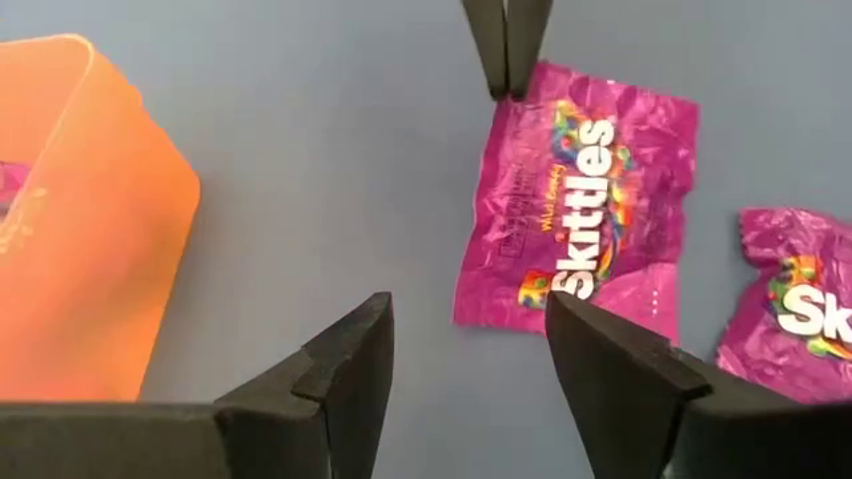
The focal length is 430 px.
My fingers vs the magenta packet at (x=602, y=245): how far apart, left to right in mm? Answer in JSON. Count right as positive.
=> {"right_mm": 46}
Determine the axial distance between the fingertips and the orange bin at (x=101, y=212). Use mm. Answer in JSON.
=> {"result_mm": 33}
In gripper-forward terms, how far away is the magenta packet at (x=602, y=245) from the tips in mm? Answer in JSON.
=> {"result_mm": 35}
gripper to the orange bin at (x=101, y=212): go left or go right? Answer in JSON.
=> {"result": "left"}
